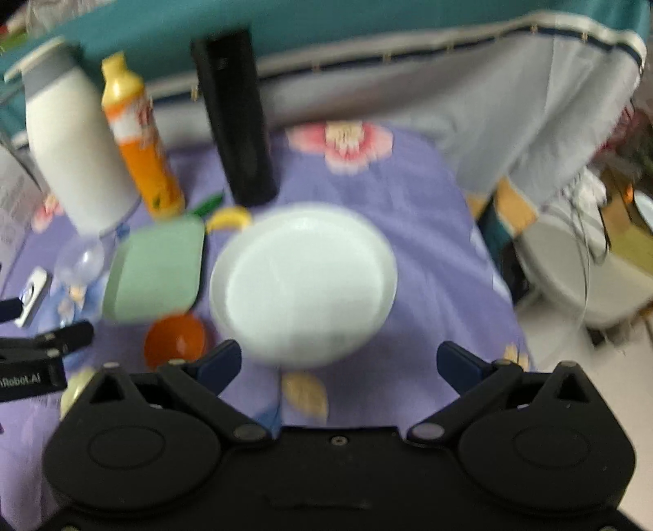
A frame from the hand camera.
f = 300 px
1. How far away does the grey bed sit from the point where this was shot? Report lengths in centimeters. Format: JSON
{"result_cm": null}
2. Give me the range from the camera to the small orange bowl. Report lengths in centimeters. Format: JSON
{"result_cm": 25.4}
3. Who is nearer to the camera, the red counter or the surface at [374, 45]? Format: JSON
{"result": null}
